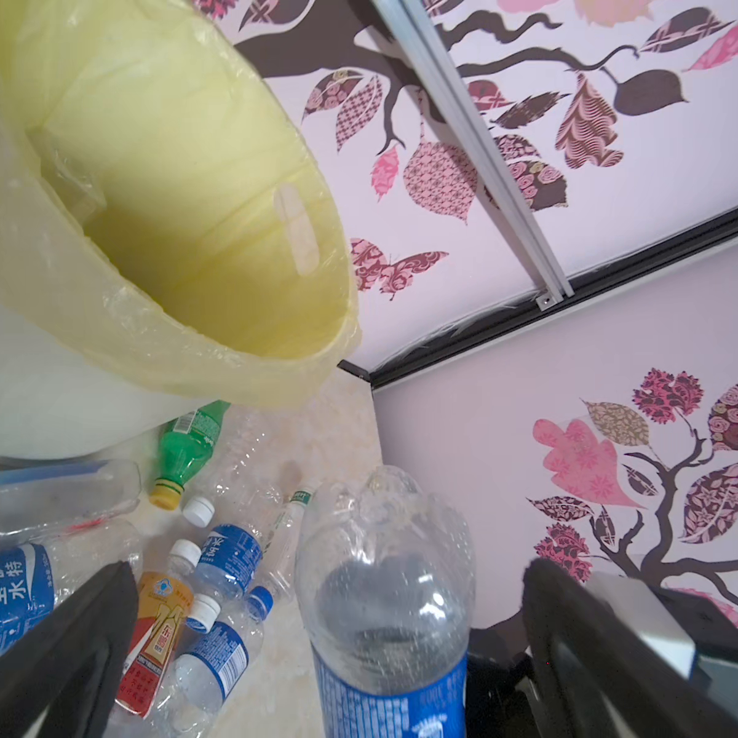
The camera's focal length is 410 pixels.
Suppose a hand presses on the camera-view left side of the green bottle seen at <190, 436> and shoves it sideways; will the green bottle seen at <190, 436> go toward the gripper or away from the gripper?
toward the gripper
To approach the yellow bag seen at <79, 144>, should a gripper at the image's centre head right or left in the picture?
left
